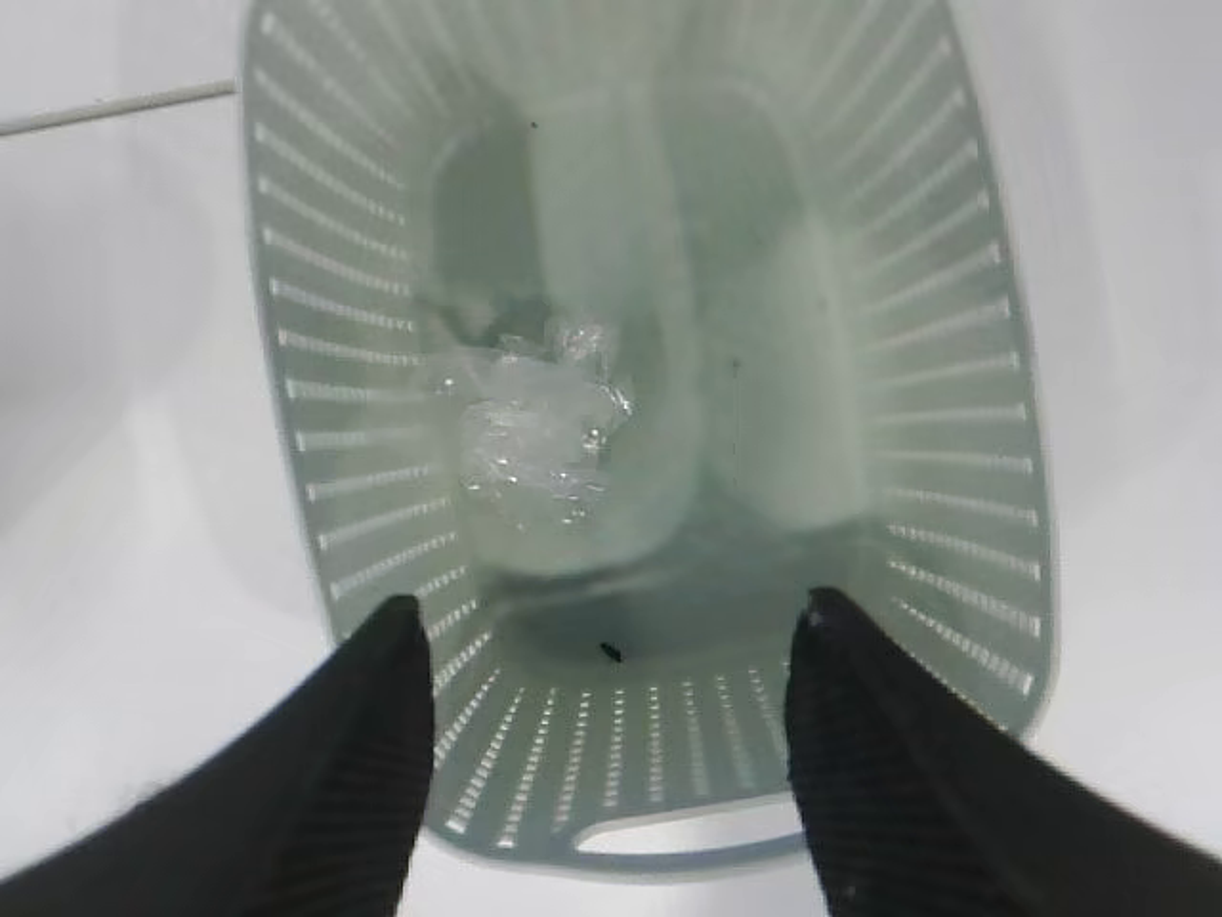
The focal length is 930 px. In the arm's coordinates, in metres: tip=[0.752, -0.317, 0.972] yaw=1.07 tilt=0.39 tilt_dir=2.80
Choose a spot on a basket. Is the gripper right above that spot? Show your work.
Basket: at (955, 440)
Where the gripper would land: (631, 484)
Offset right in the picture ~ 0.081 m
Offset up in the picture ~ 0.017 m
Picture right, in the arm's axes = (cos(yaw), sin(yaw)) = (cos(1.07), sin(1.07)) = (0.480, 0.877)
Picture up, in the arm's axes = (-sin(yaw), cos(yaw)) = (-0.877, 0.480)
Move = offset right * picture right + offset up * picture up = 0.081 * (0.480, 0.877) + 0.017 * (-0.877, 0.480) = (0.024, 0.079) m
Goal = tip + move = (0.752, -0.317) + (0.024, 0.079) = (0.776, -0.238) m
Length of the move = sqrt(0.024**2 + 0.079**2) = 0.083 m
Lined up (within 0.02 m)? 0.083 >= 0.02, so no
